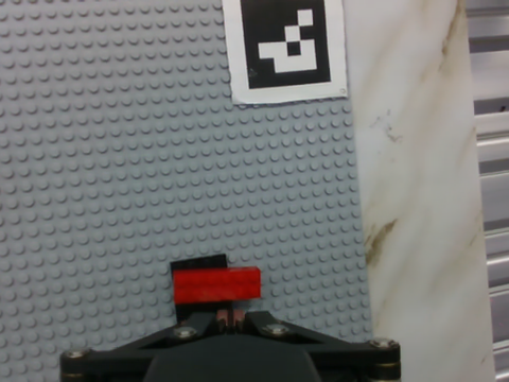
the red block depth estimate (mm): 264
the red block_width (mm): 17
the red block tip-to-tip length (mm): 48
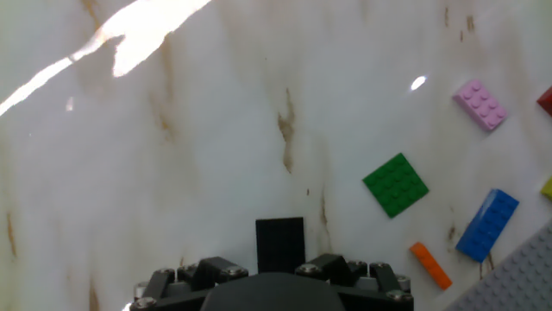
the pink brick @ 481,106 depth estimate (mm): 259
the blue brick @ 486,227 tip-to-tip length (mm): 48
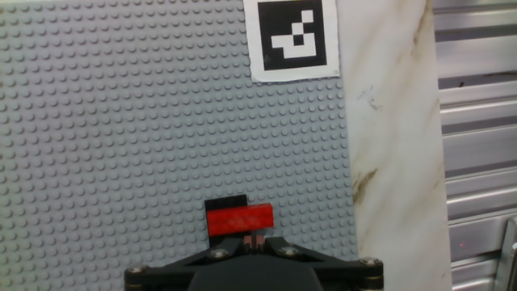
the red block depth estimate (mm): 270
